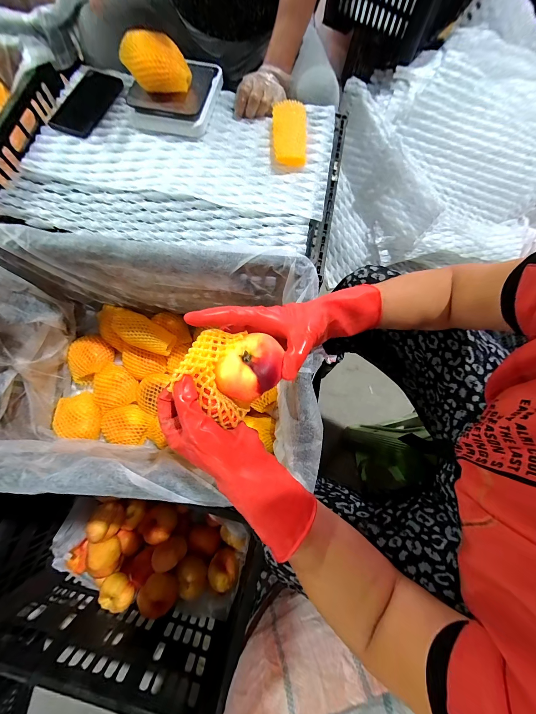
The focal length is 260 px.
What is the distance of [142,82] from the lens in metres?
0.468

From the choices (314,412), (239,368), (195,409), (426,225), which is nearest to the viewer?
(195,409)

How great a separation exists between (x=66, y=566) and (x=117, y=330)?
0.640m

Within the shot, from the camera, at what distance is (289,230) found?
17.98 inches

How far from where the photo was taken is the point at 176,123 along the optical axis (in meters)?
0.488

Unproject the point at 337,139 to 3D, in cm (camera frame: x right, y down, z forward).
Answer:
(14.1, -44.1, 52.3)

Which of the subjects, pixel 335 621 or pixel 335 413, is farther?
pixel 335 413

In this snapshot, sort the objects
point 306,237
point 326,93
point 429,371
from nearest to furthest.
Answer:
1. point 429,371
2. point 306,237
3. point 326,93

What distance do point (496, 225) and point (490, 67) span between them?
1.419 ft

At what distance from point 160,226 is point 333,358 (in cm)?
38.0

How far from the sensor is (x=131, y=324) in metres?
0.509

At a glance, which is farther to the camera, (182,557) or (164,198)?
(182,557)

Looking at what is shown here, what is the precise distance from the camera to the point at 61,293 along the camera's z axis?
0.501 metres

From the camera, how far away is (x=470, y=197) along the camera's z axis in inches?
33.55

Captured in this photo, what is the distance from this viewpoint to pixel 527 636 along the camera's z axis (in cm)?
16.2

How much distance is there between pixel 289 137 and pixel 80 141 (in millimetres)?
396

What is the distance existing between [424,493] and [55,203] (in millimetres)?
791

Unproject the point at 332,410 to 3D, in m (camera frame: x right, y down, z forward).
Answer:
(0.209, 0.173, 0.837)

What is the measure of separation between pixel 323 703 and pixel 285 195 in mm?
713

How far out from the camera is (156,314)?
567 mm

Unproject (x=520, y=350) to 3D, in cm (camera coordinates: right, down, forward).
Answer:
(24.2, -0.6, 24.7)

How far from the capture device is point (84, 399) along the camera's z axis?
533 mm

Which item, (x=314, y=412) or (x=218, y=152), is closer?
(x=314, y=412)
